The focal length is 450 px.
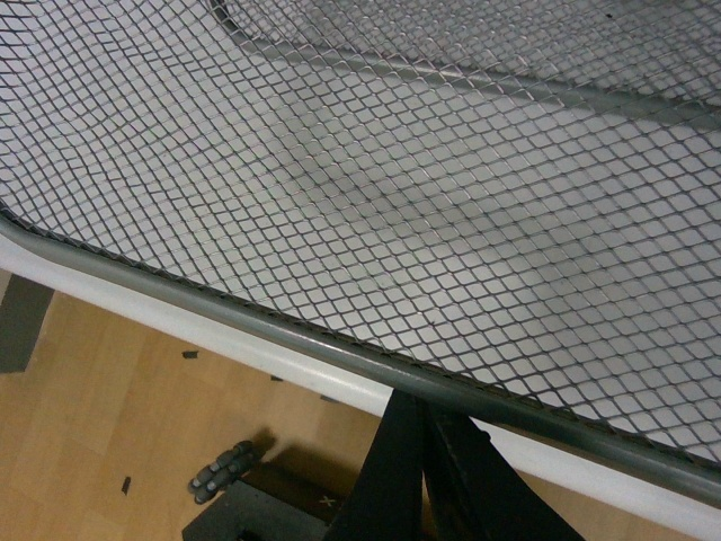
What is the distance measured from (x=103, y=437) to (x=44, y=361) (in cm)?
23.2

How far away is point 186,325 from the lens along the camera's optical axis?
200 mm

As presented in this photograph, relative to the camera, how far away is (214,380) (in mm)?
936

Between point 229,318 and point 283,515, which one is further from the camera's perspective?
point 283,515

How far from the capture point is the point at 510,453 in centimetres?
15.5

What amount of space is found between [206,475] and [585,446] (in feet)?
2.907

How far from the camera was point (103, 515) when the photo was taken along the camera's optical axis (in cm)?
97.1

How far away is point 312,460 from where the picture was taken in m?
0.873

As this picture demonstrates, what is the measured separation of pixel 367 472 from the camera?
0.069 meters

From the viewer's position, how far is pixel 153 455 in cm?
95.2

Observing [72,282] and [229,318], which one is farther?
[72,282]

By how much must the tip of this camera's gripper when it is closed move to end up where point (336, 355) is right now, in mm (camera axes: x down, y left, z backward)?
(-7, 13, 13)

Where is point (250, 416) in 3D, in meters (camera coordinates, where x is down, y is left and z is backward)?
(0.286, 0.225, -0.912)

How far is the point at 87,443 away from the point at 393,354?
1.149m

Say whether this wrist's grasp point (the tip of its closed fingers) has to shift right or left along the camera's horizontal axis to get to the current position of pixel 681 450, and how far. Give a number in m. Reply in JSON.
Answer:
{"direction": "right", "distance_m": 0.048}

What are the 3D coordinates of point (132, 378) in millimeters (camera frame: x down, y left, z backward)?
(224, 500, -976)

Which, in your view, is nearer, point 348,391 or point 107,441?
point 348,391

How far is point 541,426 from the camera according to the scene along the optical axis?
0.081m

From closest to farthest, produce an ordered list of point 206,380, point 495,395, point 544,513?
1. point 544,513
2. point 495,395
3. point 206,380

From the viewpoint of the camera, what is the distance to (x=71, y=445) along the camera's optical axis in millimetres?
999

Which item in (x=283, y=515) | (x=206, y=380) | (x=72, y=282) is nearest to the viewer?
(x=72, y=282)

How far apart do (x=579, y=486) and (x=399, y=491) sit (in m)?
0.127

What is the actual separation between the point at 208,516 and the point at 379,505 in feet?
2.835

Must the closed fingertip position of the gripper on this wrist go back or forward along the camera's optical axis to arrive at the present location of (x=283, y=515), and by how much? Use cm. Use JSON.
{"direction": "forward", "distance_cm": 63.8}

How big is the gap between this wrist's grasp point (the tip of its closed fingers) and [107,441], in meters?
1.099

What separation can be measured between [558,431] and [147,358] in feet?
3.390

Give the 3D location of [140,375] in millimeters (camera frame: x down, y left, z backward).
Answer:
(218, 481, -971)
